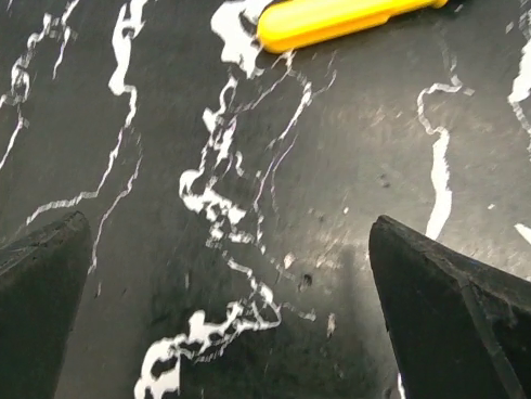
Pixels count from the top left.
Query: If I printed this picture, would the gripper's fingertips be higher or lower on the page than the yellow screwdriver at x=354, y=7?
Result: Lower
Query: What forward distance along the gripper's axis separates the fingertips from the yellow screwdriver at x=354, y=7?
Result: Around 3.7in
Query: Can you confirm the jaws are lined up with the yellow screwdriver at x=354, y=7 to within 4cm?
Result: No
